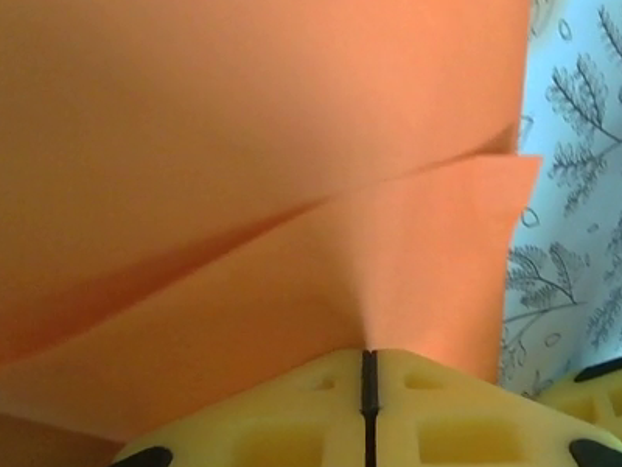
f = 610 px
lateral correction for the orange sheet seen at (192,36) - 0.019 metres to the left.
